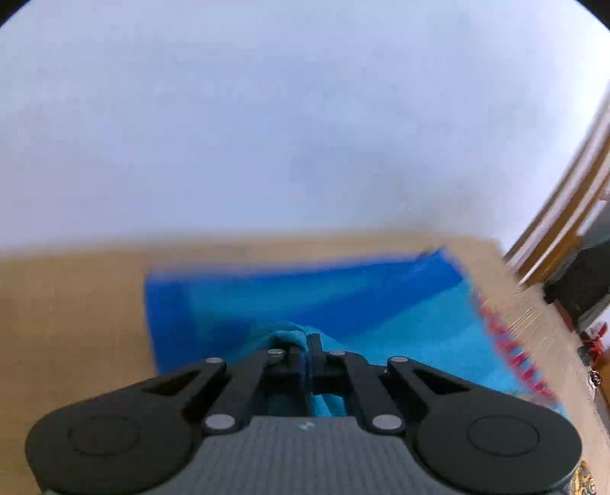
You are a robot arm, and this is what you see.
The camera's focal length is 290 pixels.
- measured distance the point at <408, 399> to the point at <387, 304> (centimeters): 25.2
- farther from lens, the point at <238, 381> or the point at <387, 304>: point at <387, 304>
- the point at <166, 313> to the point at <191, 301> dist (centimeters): 2.7
